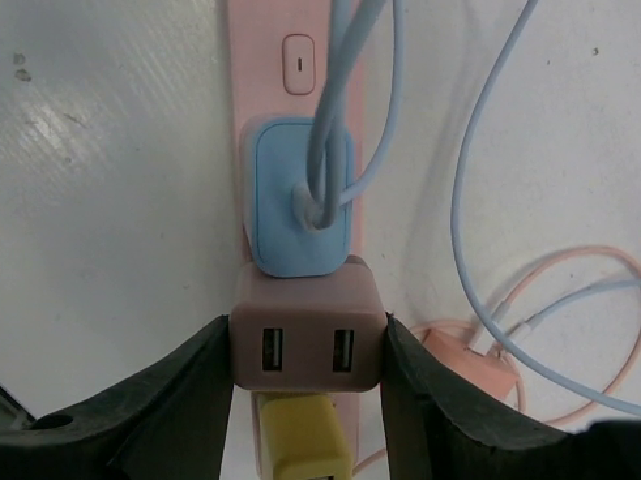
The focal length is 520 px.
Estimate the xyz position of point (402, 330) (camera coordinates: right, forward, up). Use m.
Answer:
(0.021, 0.129, -0.023)

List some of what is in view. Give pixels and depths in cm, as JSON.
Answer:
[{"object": "blue adapter", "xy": [295, 210], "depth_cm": 13.4}, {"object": "mauve adapter", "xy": [308, 345], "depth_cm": 12.9}, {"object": "yellow adapter", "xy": [304, 479], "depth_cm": 15.7}, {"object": "pink power strip", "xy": [269, 9], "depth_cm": 16.3}]

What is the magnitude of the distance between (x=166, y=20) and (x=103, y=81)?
31 millimetres

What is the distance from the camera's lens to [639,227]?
0.817ft

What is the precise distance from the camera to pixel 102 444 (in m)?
0.06

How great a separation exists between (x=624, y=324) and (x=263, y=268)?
21.8cm

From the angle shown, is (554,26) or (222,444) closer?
(222,444)

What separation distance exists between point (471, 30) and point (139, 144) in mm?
136

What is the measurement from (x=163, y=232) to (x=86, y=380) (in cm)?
7.1

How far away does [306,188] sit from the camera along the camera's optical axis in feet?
0.43

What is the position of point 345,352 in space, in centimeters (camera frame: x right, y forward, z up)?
(0.6, 13.0, -2.9)

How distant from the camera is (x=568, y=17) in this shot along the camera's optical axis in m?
0.21

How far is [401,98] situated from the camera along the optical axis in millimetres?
207

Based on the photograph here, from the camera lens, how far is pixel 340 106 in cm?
8.1

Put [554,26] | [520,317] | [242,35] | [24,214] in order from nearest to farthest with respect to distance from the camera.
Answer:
[242,35]
[24,214]
[554,26]
[520,317]

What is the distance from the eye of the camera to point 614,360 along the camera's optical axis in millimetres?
269

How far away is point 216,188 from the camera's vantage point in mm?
200

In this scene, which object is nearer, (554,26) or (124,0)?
(124,0)
